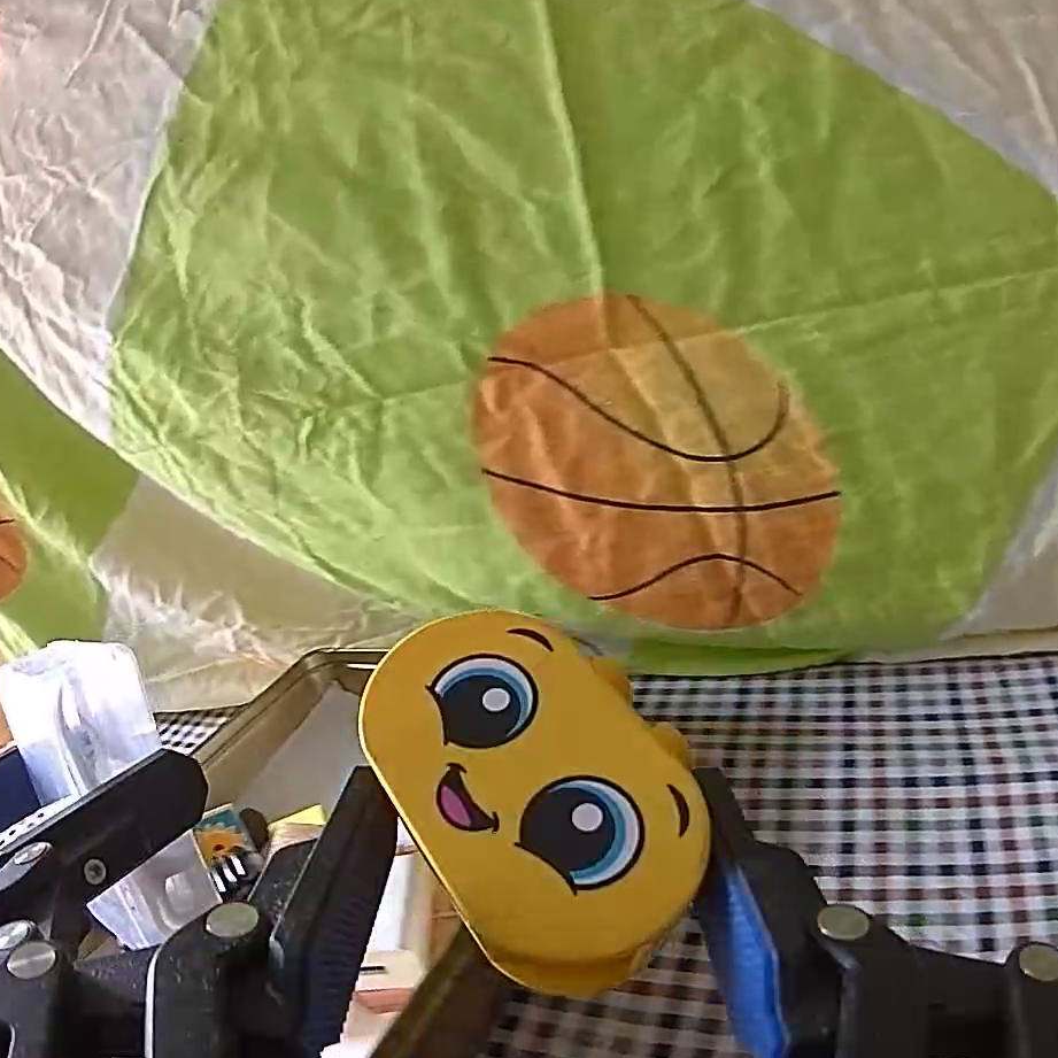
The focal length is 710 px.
1. the yellow smiley-face toy broader than 8 centimetres
[1] Yes
[2] No
2
2. What's the camera depth reading for the yellow smiley-face toy?
[1] 19 centimetres
[2] 9 centimetres
2
